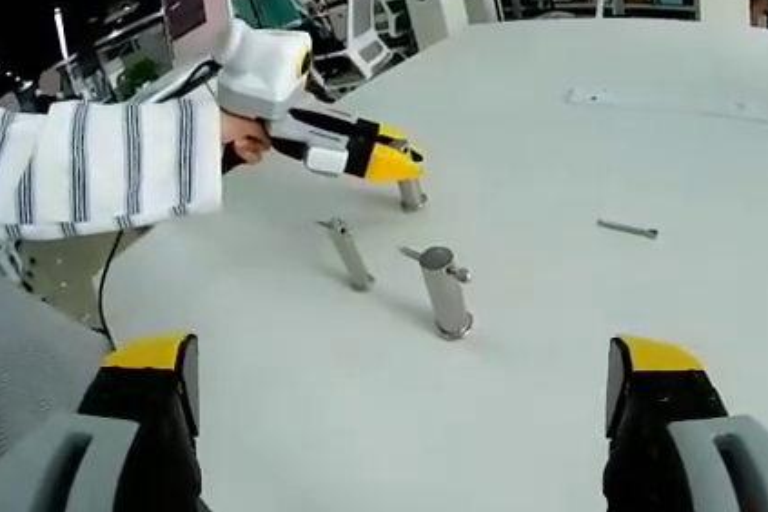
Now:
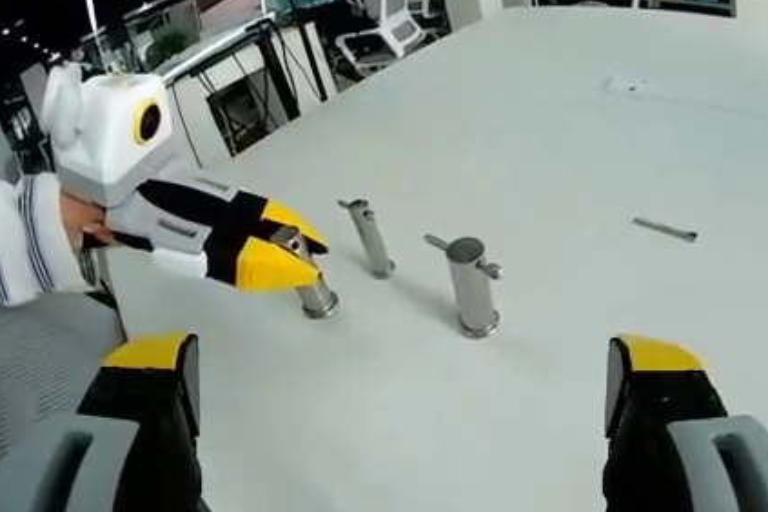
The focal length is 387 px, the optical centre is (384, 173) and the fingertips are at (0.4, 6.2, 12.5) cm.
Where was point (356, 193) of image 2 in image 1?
[332, 212]
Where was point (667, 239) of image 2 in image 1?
[630, 239]
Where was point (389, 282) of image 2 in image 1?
[368, 294]
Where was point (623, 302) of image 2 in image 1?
[592, 301]
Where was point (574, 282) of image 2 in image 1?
[543, 284]
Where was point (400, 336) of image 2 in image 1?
[380, 342]
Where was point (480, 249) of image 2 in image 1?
[449, 256]
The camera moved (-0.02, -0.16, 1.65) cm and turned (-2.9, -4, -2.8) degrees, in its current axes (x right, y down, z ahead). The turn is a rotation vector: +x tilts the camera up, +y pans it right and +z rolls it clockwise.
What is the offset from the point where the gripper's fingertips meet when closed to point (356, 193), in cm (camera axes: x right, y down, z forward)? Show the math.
In image 1: (332, 212)
Lens distortion: small
Without the rotation = (332, 212) rotated by (2.9, 4, 2.8) degrees = (358, 190)
Parallax in y = 190 - 193 = -3 px, too small to triangulate
Depth ≈ 38.8 cm
Right of the camera = (x - centre x) · depth / focal length = (356 - 384) · 38.8 / 387 = -2.8 cm
Down from the camera = (y - centre y) · depth / focal length = (193 - 173) · 38.8 / 387 = 2.0 cm
Offset = (right, down, depth) - fingertips = (-2.8, 2.0, 38.8) - (0.4, 6.2, 12.5) = (-3.2, -4.2, 26.3) cm
Between the fingers? no
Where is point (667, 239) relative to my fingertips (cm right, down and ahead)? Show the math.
In image 1: (630, 239)
Lens distortion: too large to triangulate
Depth ≈ 21.7 cm
Right of the camera ≈ 20.1 cm
Down from the camera ≈ 4.7 cm
Offset = (right, down, depth) - fingertips = (20.1, 4.7, 21.7) - (0.4, 6.2, 12.5) = (19.7, -1.5, 9.2) cm
Between the fingers? no
